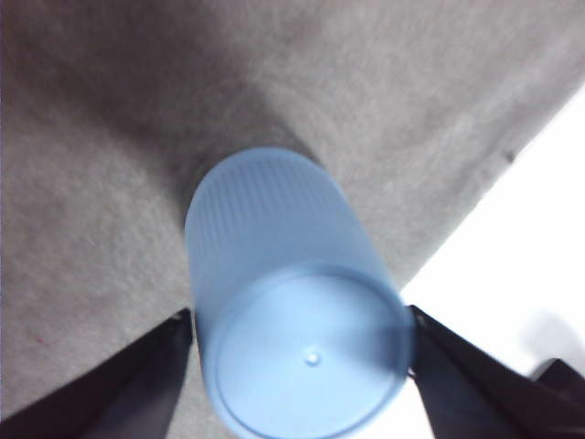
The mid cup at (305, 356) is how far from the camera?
10.7 cm
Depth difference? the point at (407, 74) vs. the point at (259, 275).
11.8 cm
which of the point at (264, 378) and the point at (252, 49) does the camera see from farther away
the point at (252, 49)
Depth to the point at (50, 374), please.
23.0 cm
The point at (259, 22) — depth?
20.0 cm
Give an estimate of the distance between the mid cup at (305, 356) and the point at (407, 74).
16.8 cm
